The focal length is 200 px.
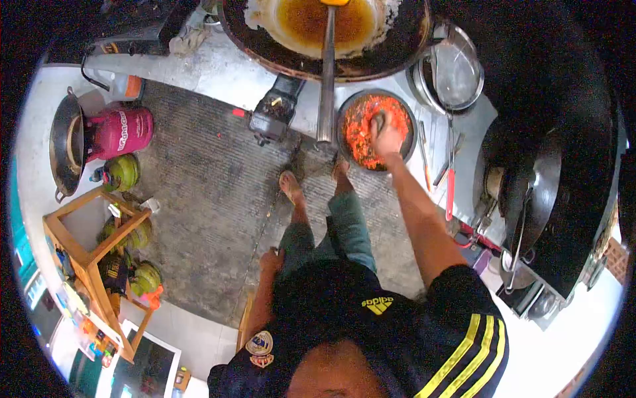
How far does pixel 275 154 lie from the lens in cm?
111.9

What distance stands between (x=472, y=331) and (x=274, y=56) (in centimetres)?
50.6

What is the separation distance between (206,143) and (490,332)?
1.357 metres

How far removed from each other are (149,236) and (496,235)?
223.6 cm

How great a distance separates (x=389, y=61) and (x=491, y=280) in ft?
6.319

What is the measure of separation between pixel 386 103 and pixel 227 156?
0.933 m

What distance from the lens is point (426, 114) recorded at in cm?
59.8

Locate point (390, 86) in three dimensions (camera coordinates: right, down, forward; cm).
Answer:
(21.1, -35.2, 53.8)

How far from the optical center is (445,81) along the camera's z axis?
0.471 metres

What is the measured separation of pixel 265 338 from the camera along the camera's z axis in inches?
8.17

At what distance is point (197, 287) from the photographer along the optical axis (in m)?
1.301

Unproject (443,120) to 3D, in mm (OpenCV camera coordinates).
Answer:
(443, -290, 606)

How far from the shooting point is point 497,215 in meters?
0.752

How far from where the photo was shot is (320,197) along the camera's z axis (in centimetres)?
125.1

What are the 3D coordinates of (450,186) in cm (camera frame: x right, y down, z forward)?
(37.9, -4.1, 51.4)

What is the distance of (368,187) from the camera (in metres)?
1.299

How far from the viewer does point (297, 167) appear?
3.841 feet
